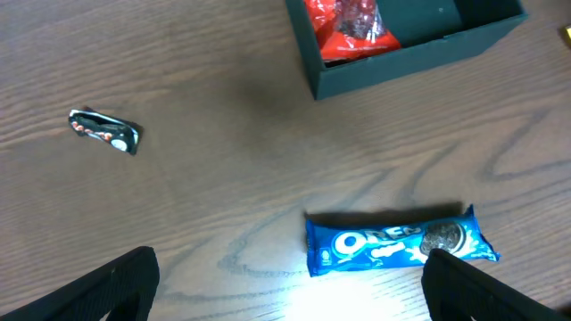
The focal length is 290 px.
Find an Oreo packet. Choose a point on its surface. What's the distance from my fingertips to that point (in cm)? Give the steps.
Where the fingertips would meet: at (284, 263), depth ≈ 9.5 cm
Oreo packet: at (369, 248), depth ≈ 27.8 cm
Ahead = object depth - fingertip depth = 27.8 - 9.5 = 18.3 cm
Right of the fingertips ≈ 8.0 cm
Down from the fingertips ≈ 5.0 cm
Distance = √(ahead² + right² + down²) = √(18.3² + 8.0² + 5.0²) = 20.6 cm
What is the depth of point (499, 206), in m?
0.32
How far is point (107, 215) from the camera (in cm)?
33.2
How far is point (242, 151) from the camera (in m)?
0.34
